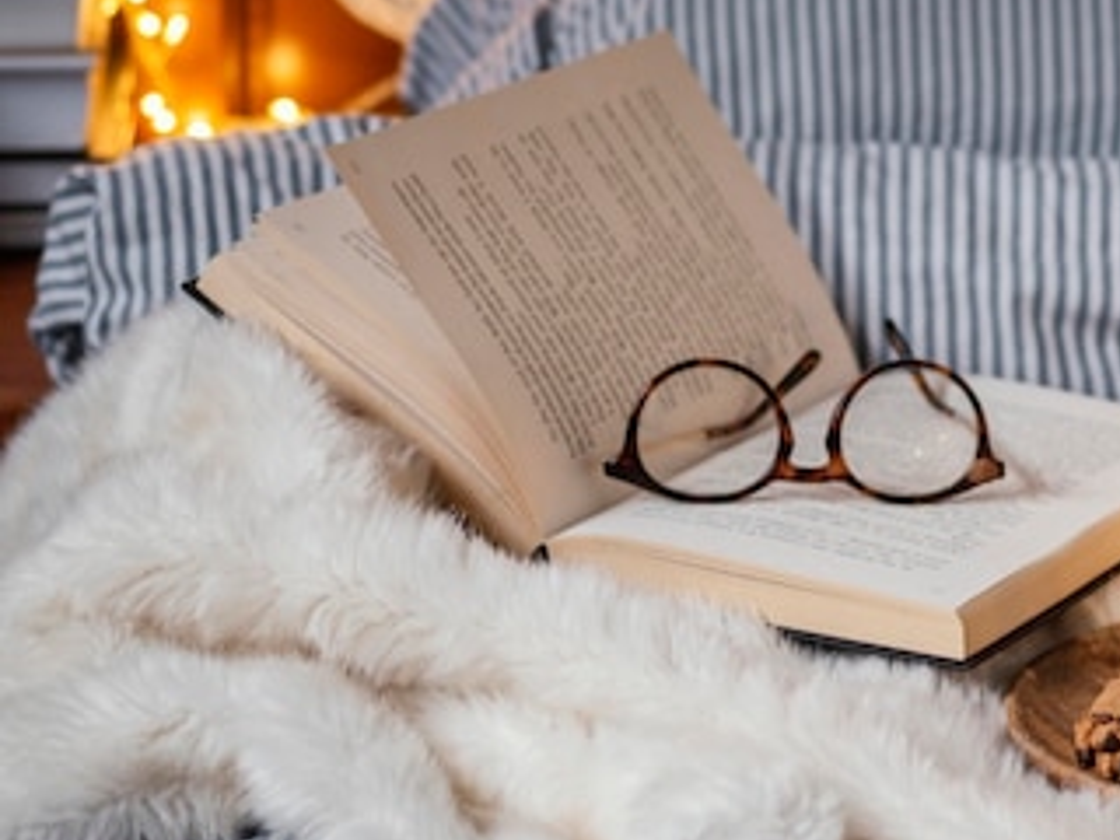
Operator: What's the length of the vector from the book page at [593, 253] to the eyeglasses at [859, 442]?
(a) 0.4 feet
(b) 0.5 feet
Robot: a
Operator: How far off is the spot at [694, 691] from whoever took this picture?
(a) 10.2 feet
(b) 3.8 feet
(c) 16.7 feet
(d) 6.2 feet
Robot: b
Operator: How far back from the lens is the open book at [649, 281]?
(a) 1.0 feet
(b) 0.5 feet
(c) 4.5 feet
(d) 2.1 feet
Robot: c
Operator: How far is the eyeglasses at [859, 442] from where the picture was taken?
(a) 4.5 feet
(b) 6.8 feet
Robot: a
